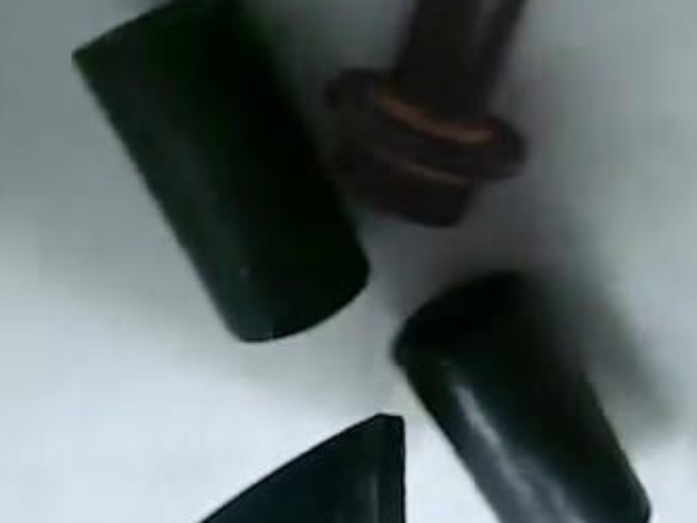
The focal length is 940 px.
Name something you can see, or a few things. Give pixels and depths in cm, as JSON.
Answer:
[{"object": "black sleeve", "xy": [521, 421], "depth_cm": 10.8}, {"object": "copper bolt", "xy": [454, 3], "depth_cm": 9.4}]

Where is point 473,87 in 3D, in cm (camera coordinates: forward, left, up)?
(9.8, -1.3, 1.8)

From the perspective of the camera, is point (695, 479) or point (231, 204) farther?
point (695, 479)

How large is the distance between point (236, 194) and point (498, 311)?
0.033 meters

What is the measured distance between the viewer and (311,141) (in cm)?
11.1

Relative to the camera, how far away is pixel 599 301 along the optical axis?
115mm

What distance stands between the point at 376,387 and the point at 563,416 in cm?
2.9

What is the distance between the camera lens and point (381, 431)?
0.126 metres

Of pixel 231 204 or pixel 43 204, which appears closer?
pixel 231 204

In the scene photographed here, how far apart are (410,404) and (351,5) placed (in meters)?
0.052

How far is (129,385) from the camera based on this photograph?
13.7cm

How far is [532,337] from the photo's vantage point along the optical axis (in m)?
0.109

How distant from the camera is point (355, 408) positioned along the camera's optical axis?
130 mm

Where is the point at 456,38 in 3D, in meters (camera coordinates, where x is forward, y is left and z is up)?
(0.095, -0.011, 0.022)

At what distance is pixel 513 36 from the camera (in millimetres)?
98

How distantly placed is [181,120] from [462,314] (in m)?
0.039

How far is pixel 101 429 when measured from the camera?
14.1 cm
